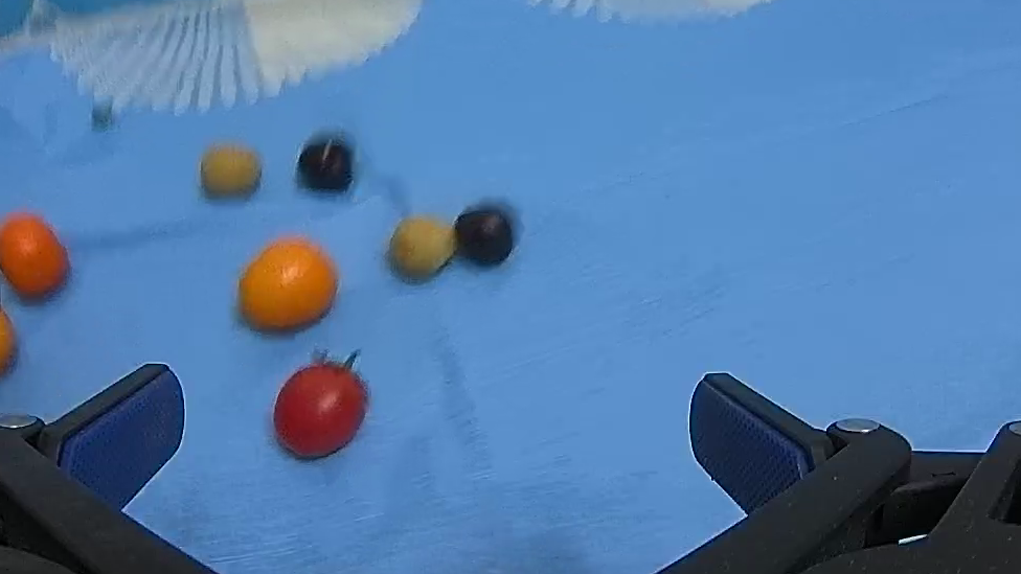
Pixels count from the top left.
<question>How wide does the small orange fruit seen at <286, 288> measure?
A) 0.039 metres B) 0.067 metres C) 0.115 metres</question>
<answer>A)</answer>
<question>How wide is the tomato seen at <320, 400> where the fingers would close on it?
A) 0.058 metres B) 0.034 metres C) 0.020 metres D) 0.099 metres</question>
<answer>B)</answer>
